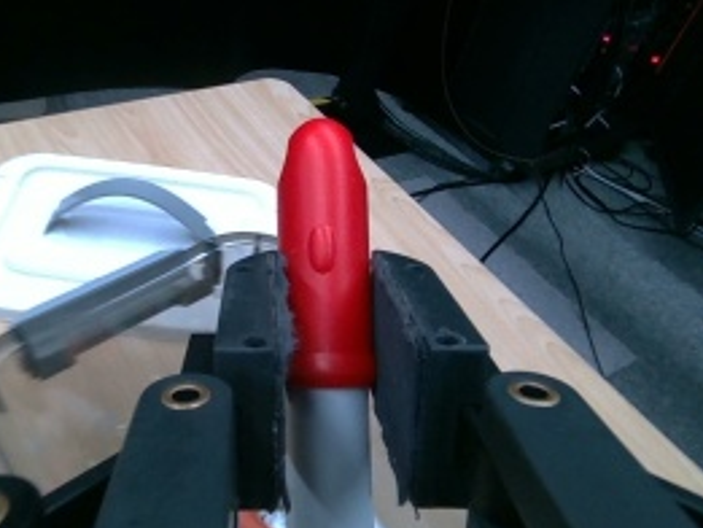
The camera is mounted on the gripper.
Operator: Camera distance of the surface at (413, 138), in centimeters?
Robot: Roughly 182.3 centimeters.
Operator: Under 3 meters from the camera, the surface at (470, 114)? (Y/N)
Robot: Y.
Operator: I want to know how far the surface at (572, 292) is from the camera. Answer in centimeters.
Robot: Roughly 156.6 centimeters.
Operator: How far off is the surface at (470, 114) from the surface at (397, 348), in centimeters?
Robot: Roughly 172.7 centimeters.
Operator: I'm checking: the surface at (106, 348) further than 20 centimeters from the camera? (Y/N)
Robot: Y.
